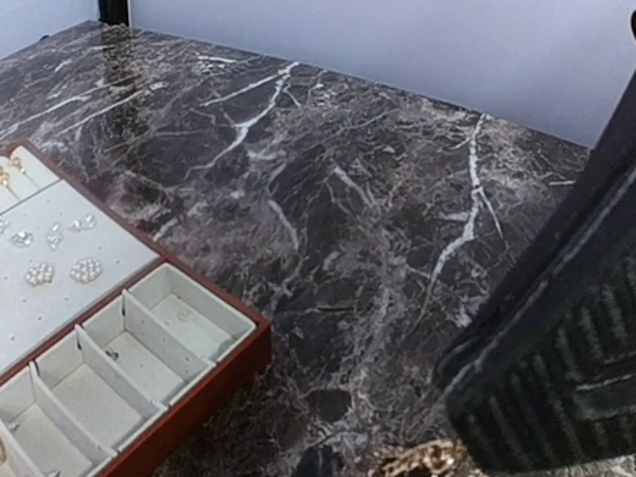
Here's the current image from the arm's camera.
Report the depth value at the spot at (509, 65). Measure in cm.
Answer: 41.7 cm.
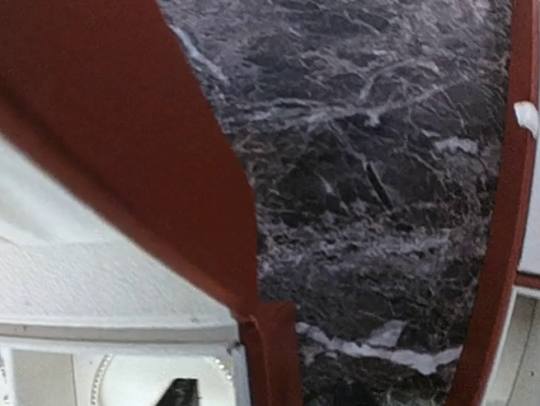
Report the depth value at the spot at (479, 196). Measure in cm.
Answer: 13.7 cm.
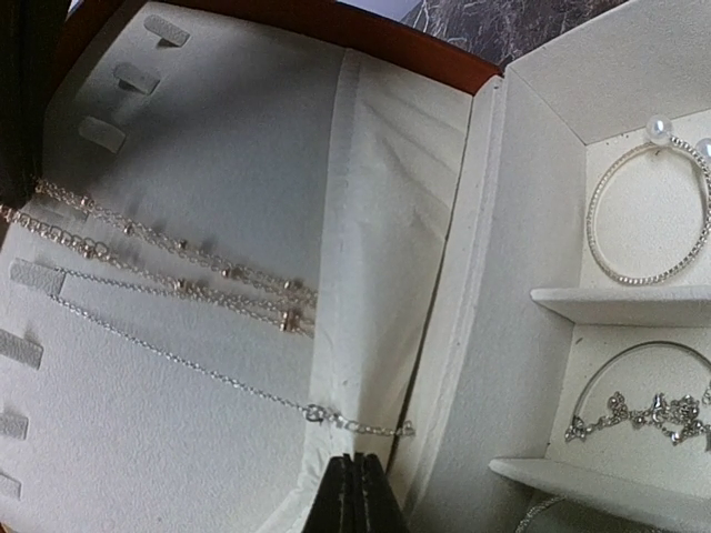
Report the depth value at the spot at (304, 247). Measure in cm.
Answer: 12.0 cm.
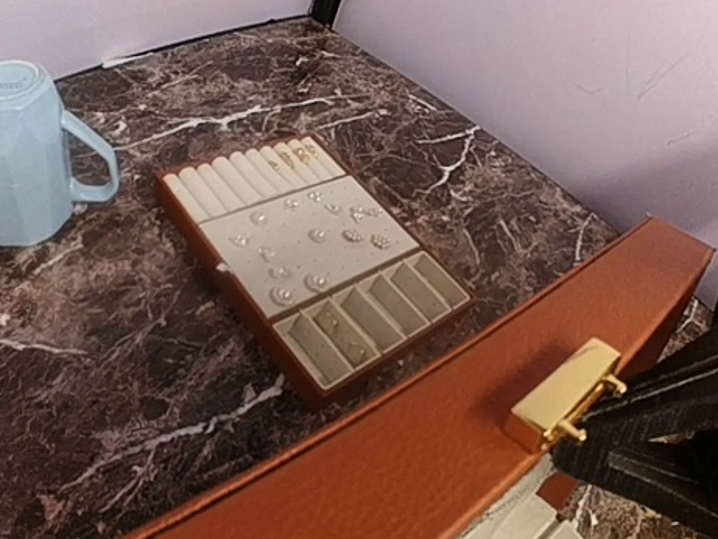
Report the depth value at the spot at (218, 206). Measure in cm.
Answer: 38.1 cm.
